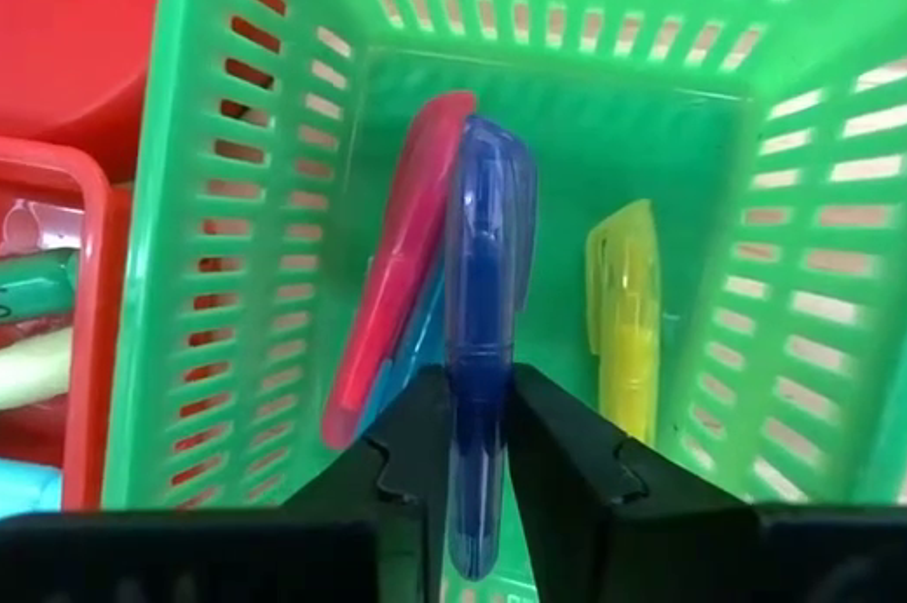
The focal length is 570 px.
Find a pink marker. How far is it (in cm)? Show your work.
Pixel: (422, 178)
Edges: (374, 262), (423, 276)
Span in pixels = √((423 − 374)² + (276 − 262)²) = 51 px
Physical span ≈ 1.2 cm
Depth = focal length × physical span ÷ span in pixels = 570 × 1.2 ÷ 51 = 13.4 cm
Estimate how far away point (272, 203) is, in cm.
11.7
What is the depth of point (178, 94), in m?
0.089
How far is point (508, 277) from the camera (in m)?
0.094
